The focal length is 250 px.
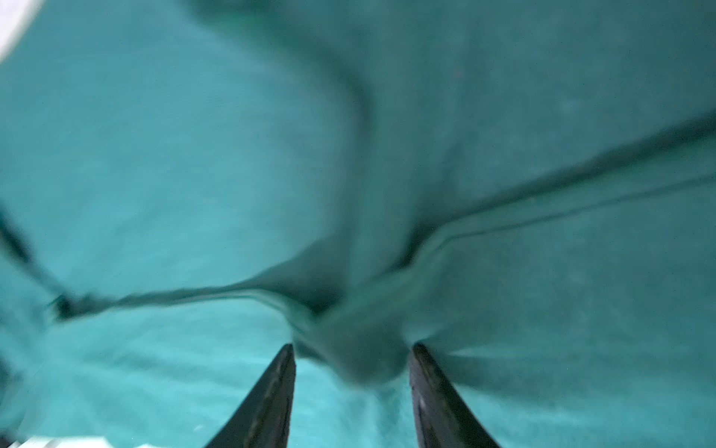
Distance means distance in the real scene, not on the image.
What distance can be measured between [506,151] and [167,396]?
0.20 m

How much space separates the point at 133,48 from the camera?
7.4cm

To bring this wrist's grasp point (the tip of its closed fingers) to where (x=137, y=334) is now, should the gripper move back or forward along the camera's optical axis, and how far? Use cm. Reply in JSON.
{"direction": "forward", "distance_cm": 3.7}

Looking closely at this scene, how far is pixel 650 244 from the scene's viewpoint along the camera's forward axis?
5.6 centimetres

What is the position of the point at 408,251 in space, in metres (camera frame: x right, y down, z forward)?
(0.016, 0.008, 0.075)

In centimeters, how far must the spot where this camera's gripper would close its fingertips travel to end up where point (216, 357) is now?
7.2

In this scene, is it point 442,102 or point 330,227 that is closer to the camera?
point 442,102

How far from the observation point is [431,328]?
0.262 ft

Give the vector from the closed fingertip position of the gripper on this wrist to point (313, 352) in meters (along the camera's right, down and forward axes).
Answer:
(-0.015, -0.002, 0.005)

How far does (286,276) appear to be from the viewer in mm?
92

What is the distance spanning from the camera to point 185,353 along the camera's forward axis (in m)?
0.13

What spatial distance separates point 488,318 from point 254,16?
9.8 cm

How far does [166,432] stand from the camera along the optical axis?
16.7 cm

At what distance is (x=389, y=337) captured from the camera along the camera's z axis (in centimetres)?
8.6

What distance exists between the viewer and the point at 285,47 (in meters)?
0.06

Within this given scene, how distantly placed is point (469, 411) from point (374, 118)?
0.07 m

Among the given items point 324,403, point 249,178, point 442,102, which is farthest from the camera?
point 324,403

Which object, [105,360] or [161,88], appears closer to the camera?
[161,88]

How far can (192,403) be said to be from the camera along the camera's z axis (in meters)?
0.14

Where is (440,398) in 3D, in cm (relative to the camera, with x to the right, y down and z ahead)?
(2.4, 4.6, 6.9)

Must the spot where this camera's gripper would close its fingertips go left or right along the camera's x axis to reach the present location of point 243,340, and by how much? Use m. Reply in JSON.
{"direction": "left", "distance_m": 0.048}

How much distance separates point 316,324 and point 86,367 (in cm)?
17.9

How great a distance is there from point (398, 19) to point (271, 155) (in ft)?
0.15

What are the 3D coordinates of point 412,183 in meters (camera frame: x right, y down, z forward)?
(0.016, -0.009, 0.067)

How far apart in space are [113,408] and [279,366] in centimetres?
18.5

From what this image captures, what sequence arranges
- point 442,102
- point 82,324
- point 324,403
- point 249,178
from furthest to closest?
point 82,324, point 324,403, point 249,178, point 442,102

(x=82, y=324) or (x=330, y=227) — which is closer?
(x=330, y=227)
